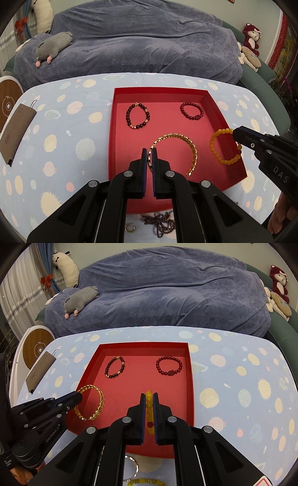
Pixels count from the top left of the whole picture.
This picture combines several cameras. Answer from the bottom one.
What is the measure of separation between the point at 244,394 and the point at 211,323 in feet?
2.201

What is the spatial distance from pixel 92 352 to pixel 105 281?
46.08 inches

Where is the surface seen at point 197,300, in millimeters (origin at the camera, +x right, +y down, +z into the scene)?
(342, -484, 667)

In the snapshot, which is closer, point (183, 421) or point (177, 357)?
point (183, 421)

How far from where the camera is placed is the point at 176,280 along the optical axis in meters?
0.836

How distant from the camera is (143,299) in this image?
2.414ft

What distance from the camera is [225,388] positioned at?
22.9 cm

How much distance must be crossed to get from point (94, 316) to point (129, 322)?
31.5 centimetres

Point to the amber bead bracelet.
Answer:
(149, 411)

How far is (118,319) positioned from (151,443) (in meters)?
0.834

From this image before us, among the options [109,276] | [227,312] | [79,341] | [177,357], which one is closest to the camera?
[177,357]

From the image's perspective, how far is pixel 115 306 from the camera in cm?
77.1

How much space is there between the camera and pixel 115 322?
2.662 ft

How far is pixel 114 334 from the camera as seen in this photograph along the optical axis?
41.4 centimetres

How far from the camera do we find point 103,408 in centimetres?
23.9

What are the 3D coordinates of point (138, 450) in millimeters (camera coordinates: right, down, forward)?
(-22, 154, 177)

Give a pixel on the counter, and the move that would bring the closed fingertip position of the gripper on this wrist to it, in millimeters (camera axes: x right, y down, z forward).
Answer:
(232, 373), offset (218, -23, 117)

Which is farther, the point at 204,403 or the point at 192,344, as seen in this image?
the point at 192,344

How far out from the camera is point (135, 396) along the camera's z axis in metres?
0.250
